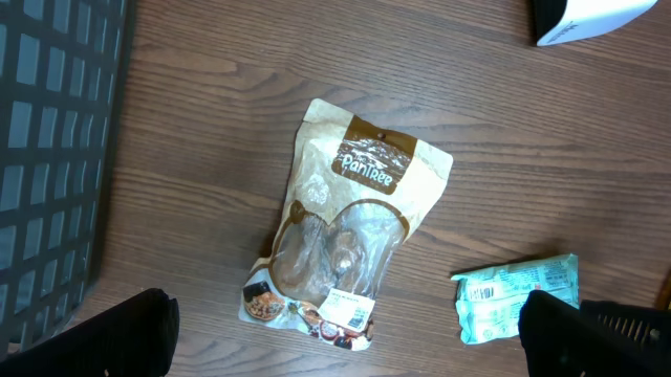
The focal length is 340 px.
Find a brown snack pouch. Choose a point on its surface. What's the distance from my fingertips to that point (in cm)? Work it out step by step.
Where the fingertips would meet: at (333, 309), depth: about 9.5 cm
Brown snack pouch: at (369, 173), depth: about 33.3 cm
Ahead = object depth - fingertip depth = 33.3 - 9.5 = 23.8 cm
Right of the fingertips: about 3.3 cm
Down from the fingertips: about -4.9 cm
Total distance = sqrt(ahead^2 + right^2 + down^2) = sqrt(23.8^2 + 3.3^2 + (-4.9)^2) = 24.5 cm
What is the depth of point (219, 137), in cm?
33.7
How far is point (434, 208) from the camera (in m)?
0.361
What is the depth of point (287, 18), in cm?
33.1
